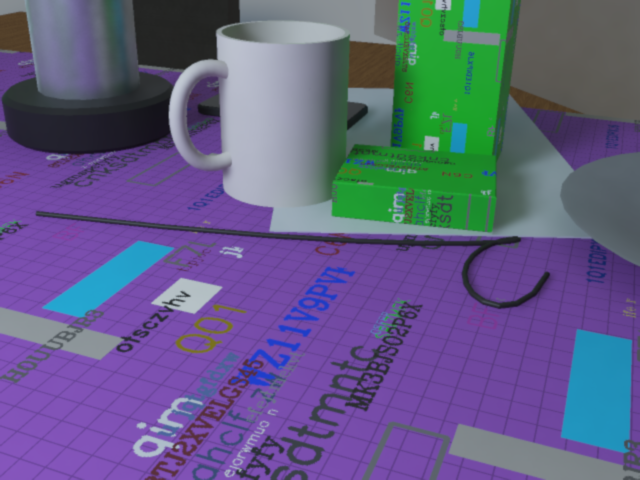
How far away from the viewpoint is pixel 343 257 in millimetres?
404

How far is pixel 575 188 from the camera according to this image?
455 mm

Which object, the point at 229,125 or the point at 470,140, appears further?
the point at 470,140

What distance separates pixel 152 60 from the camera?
2447 millimetres

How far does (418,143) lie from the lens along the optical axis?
517mm

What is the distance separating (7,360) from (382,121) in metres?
0.40

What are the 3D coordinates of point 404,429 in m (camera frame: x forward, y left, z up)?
(0.277, -0.032, -0.071)

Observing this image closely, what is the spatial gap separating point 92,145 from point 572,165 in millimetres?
354

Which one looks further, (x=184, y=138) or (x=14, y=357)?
(x=184, y=138)

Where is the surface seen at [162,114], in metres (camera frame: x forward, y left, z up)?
(0.576, 0.123, 0.098)

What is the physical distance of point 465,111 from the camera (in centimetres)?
49.6

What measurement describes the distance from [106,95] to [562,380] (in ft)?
1.32

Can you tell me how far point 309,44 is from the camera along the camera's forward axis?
423mm

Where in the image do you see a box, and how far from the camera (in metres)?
[417,187], 0.435 metres

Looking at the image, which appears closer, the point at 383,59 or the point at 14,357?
the point at 14,357

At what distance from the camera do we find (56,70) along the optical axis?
21.61 inches

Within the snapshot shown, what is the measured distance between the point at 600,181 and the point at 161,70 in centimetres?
50.3

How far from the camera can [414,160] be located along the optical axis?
0.48 m
